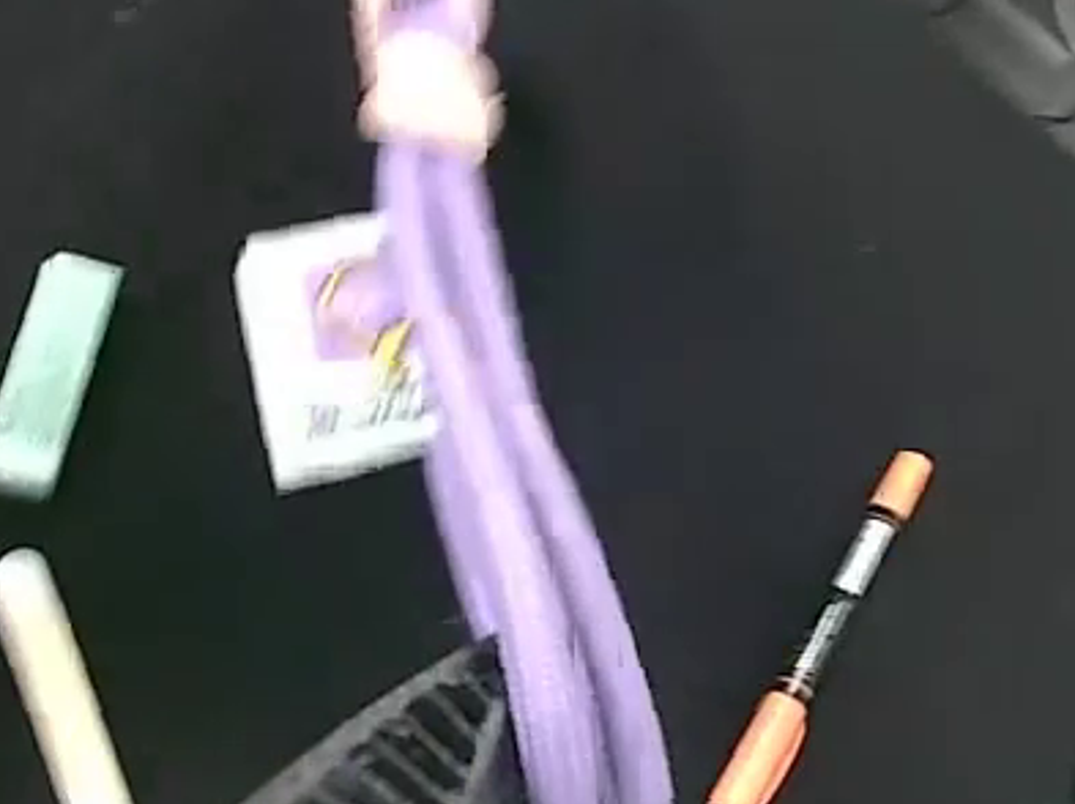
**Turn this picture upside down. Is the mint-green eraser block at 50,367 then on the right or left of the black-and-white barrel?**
right

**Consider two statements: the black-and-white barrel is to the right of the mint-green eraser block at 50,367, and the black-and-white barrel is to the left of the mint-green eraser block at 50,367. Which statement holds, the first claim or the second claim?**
the first claim

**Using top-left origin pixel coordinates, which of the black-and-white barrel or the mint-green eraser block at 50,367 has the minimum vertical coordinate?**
the mint-green eraser block

